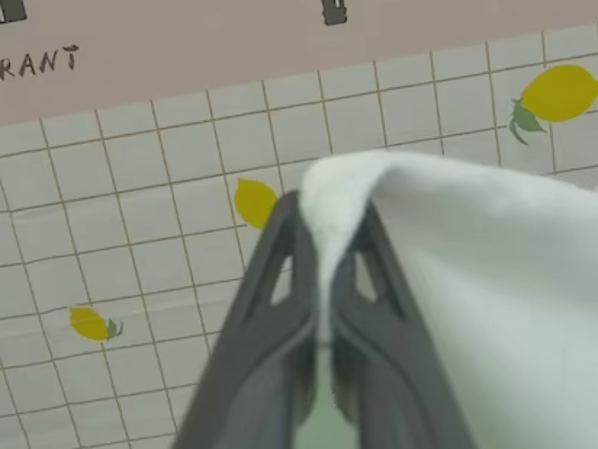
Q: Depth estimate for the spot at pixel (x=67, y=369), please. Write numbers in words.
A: Sixty-nine centimetres.
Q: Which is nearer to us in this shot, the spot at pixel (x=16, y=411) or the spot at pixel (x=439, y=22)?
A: The spot at pixel (x=439, y=22).
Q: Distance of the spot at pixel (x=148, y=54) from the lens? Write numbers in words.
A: Fifty-nine centimetres.
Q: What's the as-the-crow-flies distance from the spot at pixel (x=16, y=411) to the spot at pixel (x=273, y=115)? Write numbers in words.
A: Thirty-nine centimetres.
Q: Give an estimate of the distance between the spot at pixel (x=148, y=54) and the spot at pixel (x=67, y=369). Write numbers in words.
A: Thirty-two centimetres.
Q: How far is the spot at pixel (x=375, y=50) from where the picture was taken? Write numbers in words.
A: Sixty centimetres.
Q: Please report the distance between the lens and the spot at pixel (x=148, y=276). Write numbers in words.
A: Sixty-six centimetres.
